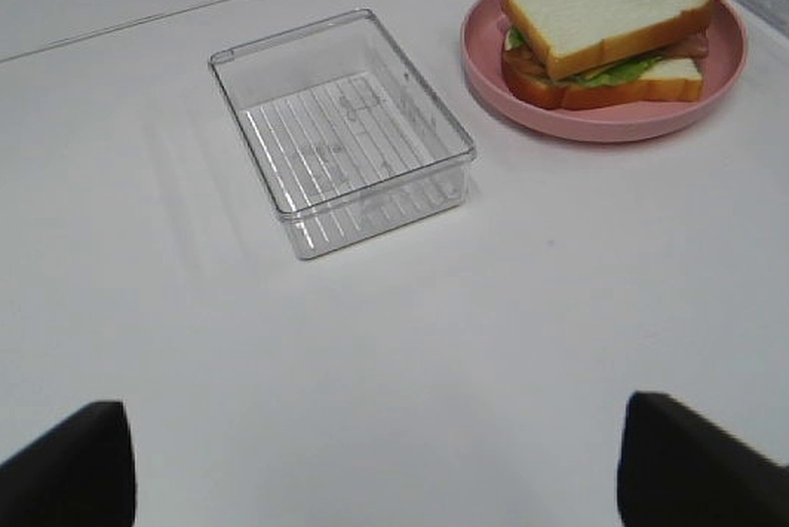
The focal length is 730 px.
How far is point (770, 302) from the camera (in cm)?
42.6
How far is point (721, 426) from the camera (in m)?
0.379
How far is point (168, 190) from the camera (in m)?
0.527
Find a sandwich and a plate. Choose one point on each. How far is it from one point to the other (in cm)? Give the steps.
Sandwich: pixel (602, 34), depth ≈ 51.3 cm
Plate: pixel (635, 120), depth ≈ 49.9 cm
Offset across the image ≈ 6.5 cm
Depth offset = 51.3 - 49.9 = 1.4 cm
Distance = sqrt(offset across the image^2 + depth offset^2) = sqrt(6.5^2 + 1.4^2) = 6.6 cm
